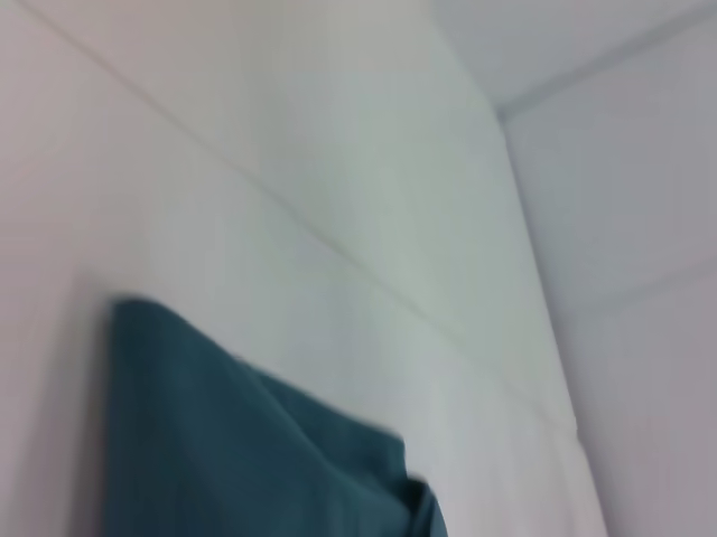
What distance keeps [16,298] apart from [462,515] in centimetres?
37.3

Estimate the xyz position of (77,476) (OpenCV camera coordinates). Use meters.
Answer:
(-0.100, 0.074, 0.251)

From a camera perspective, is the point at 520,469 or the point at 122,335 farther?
the point at 520,469

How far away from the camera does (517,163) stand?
1.154 m

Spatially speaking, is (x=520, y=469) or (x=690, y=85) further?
(x=690, y=85)

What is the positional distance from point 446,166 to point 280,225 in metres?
0.423

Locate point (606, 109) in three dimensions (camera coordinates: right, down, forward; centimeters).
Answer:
(40.4, -26.1, 109.0)

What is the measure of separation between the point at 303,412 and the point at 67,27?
0.745 feet

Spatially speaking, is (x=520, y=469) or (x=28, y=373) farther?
(x=520, y=469)

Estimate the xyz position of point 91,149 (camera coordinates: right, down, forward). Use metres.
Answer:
(-0.120, -0.057, 0.317)

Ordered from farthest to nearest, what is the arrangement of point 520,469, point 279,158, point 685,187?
1. point 685,187
2. point 520,469
3. point 279,158

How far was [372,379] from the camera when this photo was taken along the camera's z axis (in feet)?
1.541

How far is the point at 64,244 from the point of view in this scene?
0.932 ft

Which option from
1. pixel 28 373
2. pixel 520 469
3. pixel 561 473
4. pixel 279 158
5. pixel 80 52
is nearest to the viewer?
pixel 28 373

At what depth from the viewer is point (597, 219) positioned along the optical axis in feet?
3.414

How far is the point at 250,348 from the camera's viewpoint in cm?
36.5

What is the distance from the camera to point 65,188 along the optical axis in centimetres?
29.5

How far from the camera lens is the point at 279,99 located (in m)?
0.500

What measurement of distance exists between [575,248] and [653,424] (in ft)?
0.924

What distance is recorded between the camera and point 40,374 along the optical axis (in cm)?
25.4

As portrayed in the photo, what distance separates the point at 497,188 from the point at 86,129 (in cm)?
77.5

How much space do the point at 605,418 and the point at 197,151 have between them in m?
0.747

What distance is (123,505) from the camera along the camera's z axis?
256mm
